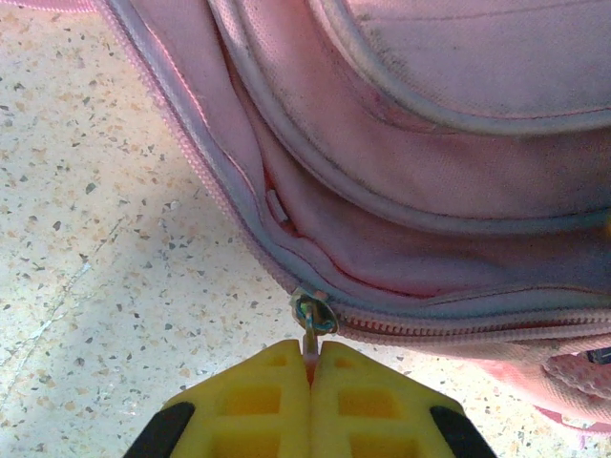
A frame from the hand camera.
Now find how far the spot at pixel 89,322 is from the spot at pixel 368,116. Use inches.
5.1
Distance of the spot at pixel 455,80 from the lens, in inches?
3.7
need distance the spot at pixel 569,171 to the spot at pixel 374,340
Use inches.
2.9
